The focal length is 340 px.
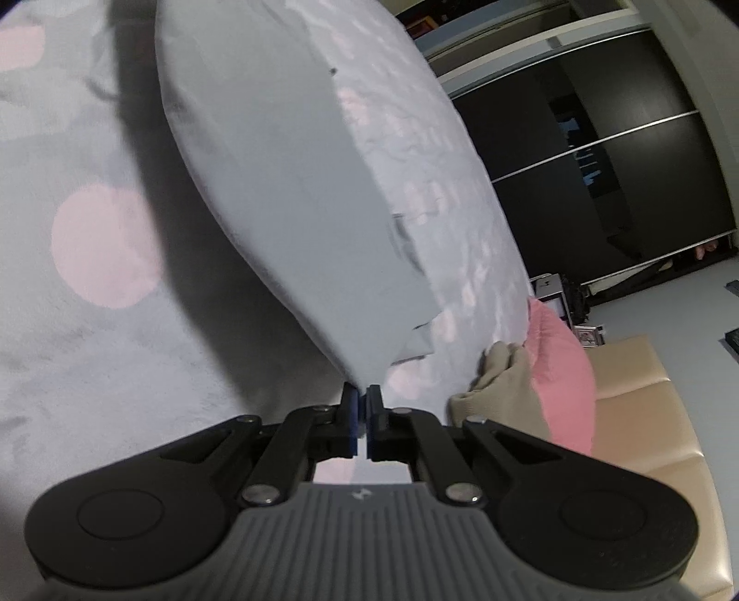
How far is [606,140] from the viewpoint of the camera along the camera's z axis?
1708 millimetres

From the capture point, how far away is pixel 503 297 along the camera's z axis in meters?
0.866

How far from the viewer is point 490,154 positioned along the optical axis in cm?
214.5

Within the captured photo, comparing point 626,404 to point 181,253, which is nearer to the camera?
point 181,253

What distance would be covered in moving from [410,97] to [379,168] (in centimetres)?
46.0

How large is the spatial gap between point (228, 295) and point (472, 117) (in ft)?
8.217

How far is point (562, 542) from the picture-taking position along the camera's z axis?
0.040m

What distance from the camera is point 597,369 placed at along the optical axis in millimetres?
1285

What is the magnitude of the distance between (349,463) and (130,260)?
0.660 ft

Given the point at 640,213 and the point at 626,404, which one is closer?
the point at 626,404

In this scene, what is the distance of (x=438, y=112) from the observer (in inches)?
37.91

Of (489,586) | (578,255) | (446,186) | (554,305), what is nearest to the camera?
(489,586)

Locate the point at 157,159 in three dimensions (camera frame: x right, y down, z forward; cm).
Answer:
(-12.8, -9.5, 17.4)

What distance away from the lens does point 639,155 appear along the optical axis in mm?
1619

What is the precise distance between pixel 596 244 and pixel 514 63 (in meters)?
1.388

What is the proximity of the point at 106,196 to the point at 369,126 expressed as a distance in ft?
1.349

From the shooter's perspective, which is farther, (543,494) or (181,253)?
(181,253)

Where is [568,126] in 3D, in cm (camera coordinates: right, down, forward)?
(140.2, -125.8, 181.4)

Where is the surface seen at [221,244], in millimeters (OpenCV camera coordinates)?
(-89, -42, 205)

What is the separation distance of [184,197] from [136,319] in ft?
0.277

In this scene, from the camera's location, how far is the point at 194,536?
43mm

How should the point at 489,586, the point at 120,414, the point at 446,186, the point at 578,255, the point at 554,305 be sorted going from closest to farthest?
the point at 489,586 < the point at 120,414 < the point at 446,186 < the point at 554,305 < the point at 578,255

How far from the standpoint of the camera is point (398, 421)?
100 millimetres
